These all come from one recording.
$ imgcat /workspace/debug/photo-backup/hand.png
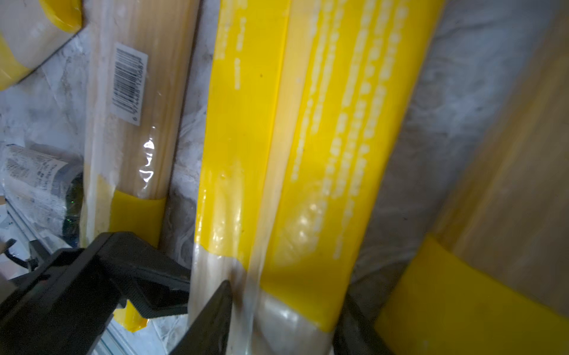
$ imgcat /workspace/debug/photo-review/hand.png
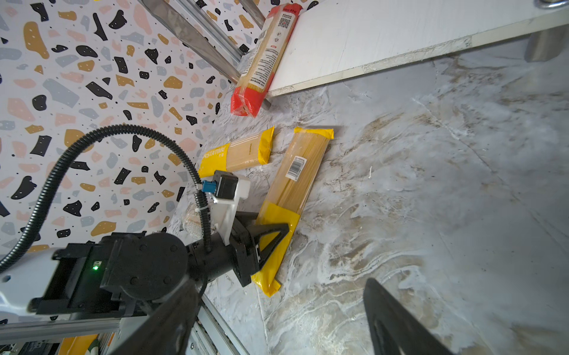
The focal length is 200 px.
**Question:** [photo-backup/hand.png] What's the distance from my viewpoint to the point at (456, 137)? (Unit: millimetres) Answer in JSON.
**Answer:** {"result_mm": 68}

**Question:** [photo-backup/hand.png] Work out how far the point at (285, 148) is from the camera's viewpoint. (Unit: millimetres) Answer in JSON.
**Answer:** {"result_mm": 69}

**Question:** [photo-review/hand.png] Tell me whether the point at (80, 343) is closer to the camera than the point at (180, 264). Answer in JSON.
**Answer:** {"result": false}

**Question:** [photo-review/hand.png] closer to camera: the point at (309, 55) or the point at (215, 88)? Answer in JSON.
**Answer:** {"result": "point at (309, 55)"}

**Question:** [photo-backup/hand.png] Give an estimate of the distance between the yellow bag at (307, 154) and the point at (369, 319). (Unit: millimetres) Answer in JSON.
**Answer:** {"result_mm": 78}

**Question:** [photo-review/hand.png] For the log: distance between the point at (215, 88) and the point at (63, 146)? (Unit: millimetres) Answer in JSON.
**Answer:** {"result_mm": 495}

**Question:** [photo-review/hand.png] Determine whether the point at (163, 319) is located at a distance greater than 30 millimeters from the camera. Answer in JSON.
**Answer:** {"result": true}

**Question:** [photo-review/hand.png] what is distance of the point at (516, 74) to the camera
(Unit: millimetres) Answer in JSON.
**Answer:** {"result_mm": 223}

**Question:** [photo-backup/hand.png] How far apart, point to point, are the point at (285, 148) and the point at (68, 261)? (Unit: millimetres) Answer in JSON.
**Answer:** {"result_mm": 146}

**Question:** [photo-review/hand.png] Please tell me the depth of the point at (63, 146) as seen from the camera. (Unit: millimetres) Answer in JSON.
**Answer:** {"result_mm": 552}

